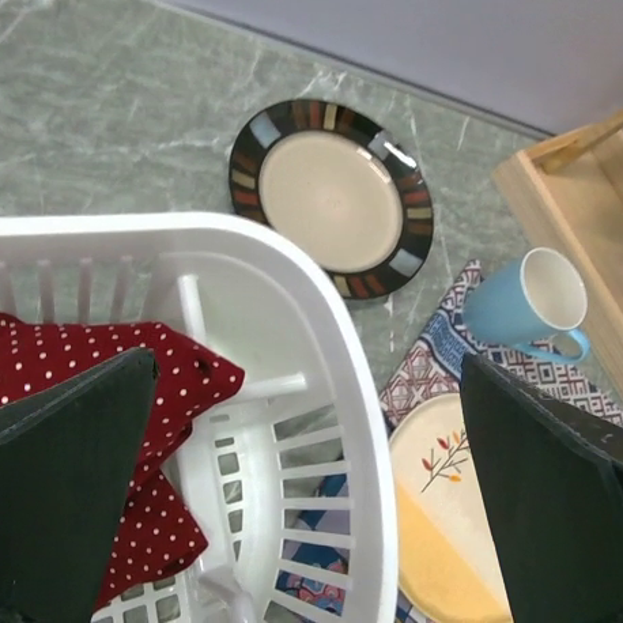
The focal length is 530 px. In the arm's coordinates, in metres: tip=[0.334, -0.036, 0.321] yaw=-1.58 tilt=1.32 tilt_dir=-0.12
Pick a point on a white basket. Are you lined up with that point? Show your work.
White basket: pixel (227, 282)
Going straight down, the gripper lands at: (166, 458)
Error right in the picture ≈ 0.017 m
Error up in the picture ≈ 0.109 m
Picture right, in the arm's axes = (cos(yaw), sin(yaw)) = (cos(-1.58), sin(-1.58)) = (-0.009, -1.000)
Picture up, in the arm's axes = (-sin(yaw), cos(yaw)) = (1.000, -0.009)
Move = error right * picture right + error up * picture up = 0.017 * (-0.009, -1.000) + 0.109 * (1.000, -0.009) = (0.109, -0.018) m
Goal = tip + move = (0.334, -0.036) + (0.109, -0.018) = (0.443, -0.054) m
Distance to move = sqrt(0.109^2 + (-0.018)^2) = 0.110 m
Lined up (within 0.02 m)? 0.110 >= 0.02, so no
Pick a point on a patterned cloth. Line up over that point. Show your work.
Patterned cloth: pixel (430, 370)
Going straight down, the gripper lands at: (166, 458)
Error right in the picture ≈ 0.255 m
Error up in the picture ≈ 0.109 m
Picture right, in the arm's axes = (cos(yaw), sin(yaw)) = (cos(-1.58), sin(-1.58)) = (-0.009, -1.000)
Picture up, in the arm's axes = (-sin(yaw), cos(yaw)) = (1.000, -0.009)
Move = error right * picture right + error up * picture up = 0.255 * (-0.009, -1.000) + 0.109 * (1.000, -0.009) = (0.107, -0.256) m
Goal = tip + move = (0.334, -0.036) + (0.107, -0.256) = (0.441, -0.292) m
Distance to move = sqrt(0.107^2 + (-0.256)^2) = 0.277 m
Lined up to begin with (within 0.02 m)? 0.277 >= 0.02, so no
